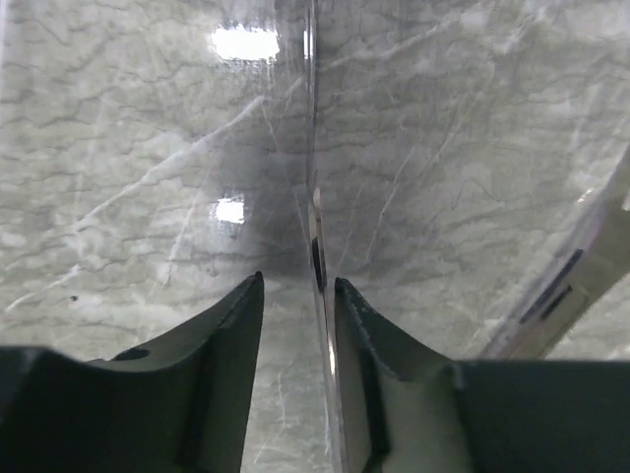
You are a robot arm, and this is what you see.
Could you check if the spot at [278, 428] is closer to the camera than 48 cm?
Yes
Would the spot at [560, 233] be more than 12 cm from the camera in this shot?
Yes
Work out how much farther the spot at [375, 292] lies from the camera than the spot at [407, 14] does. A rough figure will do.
5 cm
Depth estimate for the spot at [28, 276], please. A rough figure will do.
16 cm
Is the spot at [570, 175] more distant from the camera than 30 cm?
No
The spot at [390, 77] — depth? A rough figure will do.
13 cm
